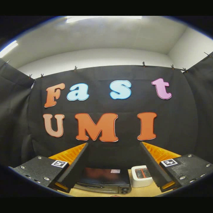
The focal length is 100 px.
**the depth at the small white toaster at (141,176)?**
About 386 millimeters

**what depth is the spot at (96,109) at**
About 869 millimeters

**Estimate how far from the lens the spot at (184,99) is.**
About 803 millimeters

**Which is further off, the spot at (139,155) or the spot at (178,58)?**
The spot at (178,58)

